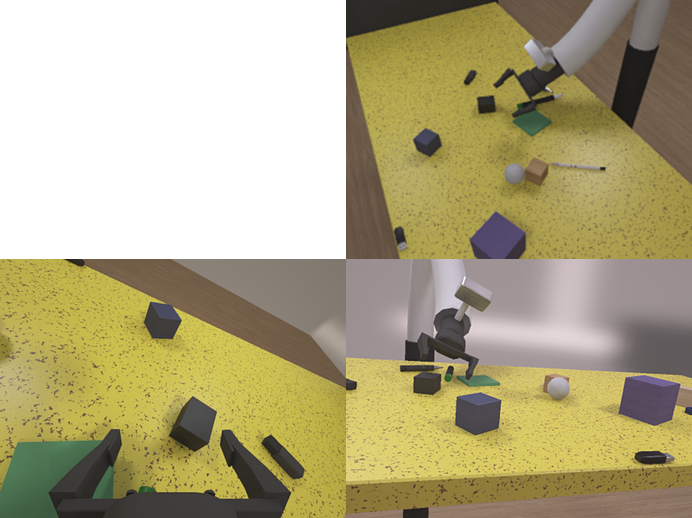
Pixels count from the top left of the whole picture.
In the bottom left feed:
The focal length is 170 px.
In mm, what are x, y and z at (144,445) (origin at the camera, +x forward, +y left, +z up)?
(157, 27, -54)

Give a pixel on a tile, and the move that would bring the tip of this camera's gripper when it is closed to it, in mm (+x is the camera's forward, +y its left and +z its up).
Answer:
(42, 475), offset (-22, 86, -19)

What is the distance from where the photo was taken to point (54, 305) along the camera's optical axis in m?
0.217

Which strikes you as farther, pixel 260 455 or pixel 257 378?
pixel 257 378

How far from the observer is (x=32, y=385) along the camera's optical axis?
149 mm

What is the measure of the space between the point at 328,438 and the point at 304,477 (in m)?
0.131

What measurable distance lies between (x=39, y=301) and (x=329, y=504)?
17.36 inches

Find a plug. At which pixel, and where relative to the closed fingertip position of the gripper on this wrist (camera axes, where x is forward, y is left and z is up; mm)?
[283,457], offset (68, -135, -45)

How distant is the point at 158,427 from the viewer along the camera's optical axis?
0.570 ft

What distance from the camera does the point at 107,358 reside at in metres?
0.201

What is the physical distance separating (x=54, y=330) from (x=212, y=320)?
2.749 metres

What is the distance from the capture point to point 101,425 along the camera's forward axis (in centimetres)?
15.2

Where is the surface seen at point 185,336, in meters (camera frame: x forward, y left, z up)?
(0.302, -0.022, 0.094)

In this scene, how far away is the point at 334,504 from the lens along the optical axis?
208mm

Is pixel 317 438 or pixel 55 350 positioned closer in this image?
pixel 55 350

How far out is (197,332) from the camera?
330mm

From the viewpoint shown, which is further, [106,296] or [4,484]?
[106,296]

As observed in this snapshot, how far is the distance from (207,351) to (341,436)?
0.298m

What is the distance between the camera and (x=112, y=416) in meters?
0.161

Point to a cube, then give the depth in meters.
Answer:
(161, 320), 0.237 meters

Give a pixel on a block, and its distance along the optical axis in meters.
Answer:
(194, 424), 0.161 meters
